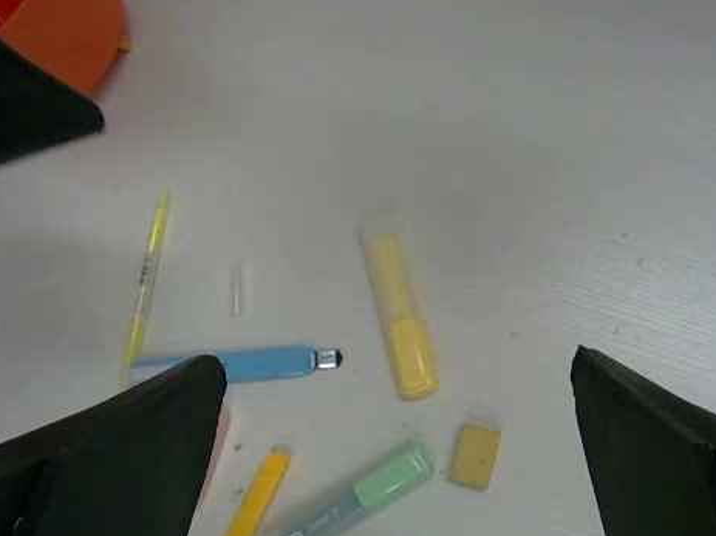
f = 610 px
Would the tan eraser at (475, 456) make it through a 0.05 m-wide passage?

yep

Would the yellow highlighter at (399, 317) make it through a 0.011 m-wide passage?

nope

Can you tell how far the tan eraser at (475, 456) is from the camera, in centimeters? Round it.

It's roughly 34 cm from the lens.

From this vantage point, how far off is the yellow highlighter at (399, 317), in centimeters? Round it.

Maybe 37 cm.

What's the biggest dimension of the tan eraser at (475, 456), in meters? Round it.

Roughly 0.03 m at its longest.

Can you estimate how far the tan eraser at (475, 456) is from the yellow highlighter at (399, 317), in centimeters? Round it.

9 cm

